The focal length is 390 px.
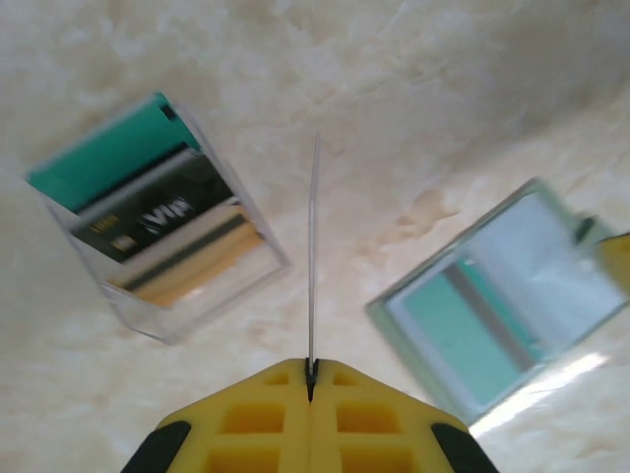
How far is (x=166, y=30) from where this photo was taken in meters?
0.31

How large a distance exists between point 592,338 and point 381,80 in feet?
0.78

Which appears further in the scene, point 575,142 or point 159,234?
point 575,142

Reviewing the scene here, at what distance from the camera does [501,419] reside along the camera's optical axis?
26.0 centimetres

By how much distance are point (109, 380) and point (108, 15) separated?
0.29m

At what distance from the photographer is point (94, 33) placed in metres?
0.31

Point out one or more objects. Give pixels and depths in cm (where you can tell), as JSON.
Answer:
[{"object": "thin card", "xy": [313, 256], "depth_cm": 28.1}, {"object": "clear box", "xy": [148, 226]}, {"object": "tan card", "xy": [192, 261], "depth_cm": 24.8}, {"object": "striped teal card", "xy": [448, 335], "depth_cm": 26.2}]

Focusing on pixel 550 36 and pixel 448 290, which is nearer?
pixel 448 290

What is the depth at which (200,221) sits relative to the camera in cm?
23.6

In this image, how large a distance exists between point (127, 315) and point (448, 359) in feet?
0.75

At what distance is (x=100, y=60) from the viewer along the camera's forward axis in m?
0.31

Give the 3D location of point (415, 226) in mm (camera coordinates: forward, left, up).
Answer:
(281, -78, 10)

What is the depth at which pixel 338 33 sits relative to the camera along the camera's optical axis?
0.30 metres

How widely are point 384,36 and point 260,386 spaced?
0.991 ft

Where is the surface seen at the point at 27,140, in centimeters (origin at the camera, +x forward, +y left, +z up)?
(30.3, 22.3, 7.9)

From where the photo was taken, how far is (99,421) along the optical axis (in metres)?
0.27

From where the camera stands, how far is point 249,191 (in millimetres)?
290

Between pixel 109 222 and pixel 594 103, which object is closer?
pixel 109 222
